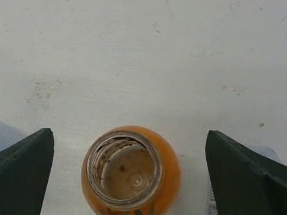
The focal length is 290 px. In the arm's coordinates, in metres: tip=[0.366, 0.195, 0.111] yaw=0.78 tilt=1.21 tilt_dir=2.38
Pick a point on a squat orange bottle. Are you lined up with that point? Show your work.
Squat orange bottle: pixel (131, 174)
Going straight down, the gripper lands at: (129, 135)
Offset right in the image ≈ 0.001 m
Offset up in the image ≈ -0.019 m
Image right, in the arm's axes = (cos(yaw), sin(yaw)) = (cos(0.78), sin(0.78)) = (0.711, 0.703)
Image up, in the arm's axes = (-sin(yaw), cos(yaw)) = (-0.703, 0.711)
Move = offset right * image right + offset up * image up = 0.001 * (0.711, 0.703) + (-0.019) * (-0.703, 0.711) = (0.014, -0.013) m
Goal = tip + move = (0.366, 0.195) + (0.014, -0.013) = (0.380, 0.182) m
Distance to move = sqrt(0.014^2 + (-0.013)^2) = 0.019 m
Lined up (within 0.02 m)? 0.019 < 0.02, so yes
